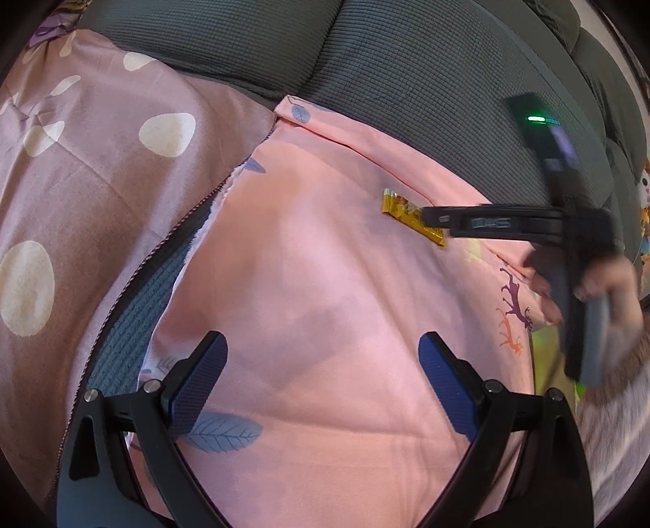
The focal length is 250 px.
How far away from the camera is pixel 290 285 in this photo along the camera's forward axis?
179 millimetres

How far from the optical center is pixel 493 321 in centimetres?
26.3

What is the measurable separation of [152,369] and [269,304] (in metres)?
0.089

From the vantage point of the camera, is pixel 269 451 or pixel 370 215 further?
pixel 370 215

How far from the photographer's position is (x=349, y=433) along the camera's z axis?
0.140 metres

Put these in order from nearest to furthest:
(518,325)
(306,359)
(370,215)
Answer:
(306,359) → (370,215) → (518,325)

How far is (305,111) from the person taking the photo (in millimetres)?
294

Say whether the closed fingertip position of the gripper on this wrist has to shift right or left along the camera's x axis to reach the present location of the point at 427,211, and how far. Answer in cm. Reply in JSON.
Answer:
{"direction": "right", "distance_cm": 6.1}

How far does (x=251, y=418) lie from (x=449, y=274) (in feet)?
0.820

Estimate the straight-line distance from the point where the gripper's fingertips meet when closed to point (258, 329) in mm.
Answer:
48

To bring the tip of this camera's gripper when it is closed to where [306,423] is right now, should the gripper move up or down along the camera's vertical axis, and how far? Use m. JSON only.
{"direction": "down", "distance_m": 0.064}

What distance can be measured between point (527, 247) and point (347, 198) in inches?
15.02

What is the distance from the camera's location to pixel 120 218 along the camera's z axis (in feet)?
0.468

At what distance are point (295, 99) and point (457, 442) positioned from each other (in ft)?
1.470

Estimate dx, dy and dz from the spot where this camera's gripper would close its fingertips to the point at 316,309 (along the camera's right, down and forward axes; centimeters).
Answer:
(-0.6, -0.3, 4.7)

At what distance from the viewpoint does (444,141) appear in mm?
303

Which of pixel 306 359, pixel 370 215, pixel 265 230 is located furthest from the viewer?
pixel 370 215

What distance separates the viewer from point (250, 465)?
10.6 cm

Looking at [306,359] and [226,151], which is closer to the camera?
[306,359]

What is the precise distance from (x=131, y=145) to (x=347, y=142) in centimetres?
26.2

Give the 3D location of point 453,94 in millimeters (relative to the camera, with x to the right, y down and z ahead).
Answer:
(178, -238, 253)

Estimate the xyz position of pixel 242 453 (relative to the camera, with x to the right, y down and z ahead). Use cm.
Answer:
(-4.8, 10.8, 10.8)

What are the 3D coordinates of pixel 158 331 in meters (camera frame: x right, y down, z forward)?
(-0.092, 0.036, 0.112)

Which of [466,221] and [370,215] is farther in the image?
[370,215]

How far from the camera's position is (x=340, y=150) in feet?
0.956

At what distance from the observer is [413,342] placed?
7.81 inches

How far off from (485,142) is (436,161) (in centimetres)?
8.7
